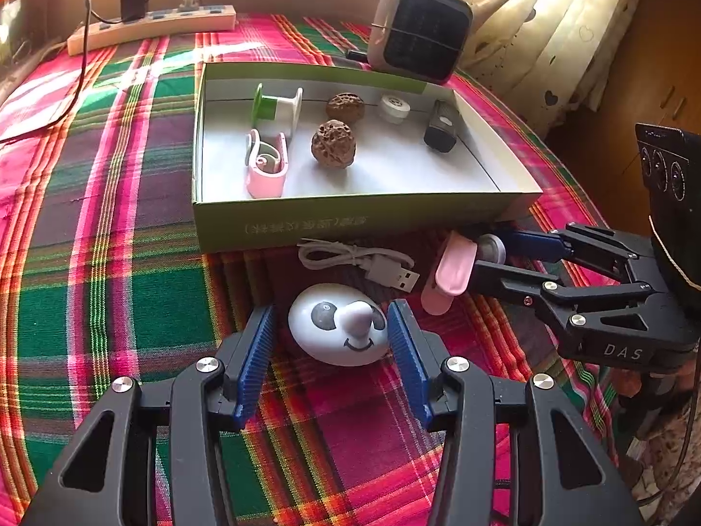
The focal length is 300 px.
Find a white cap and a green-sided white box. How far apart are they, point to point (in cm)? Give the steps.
White cap: pixel (393, 108), depth ≈ 23.2 cm
Green-sided white box: pixel (350, 207), depth ≈ 13.5 cm
Difference in the image plane ≈ 10.2 cm
Depth difference = 23.2 − 13.5 = 9.7 cm
Total distance = √(difference in the image plane² + depth difference²) = √(10.2² + 9.7²) = 14.1 cm
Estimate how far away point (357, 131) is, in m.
0.225
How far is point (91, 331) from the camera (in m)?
0.097
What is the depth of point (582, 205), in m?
0.295
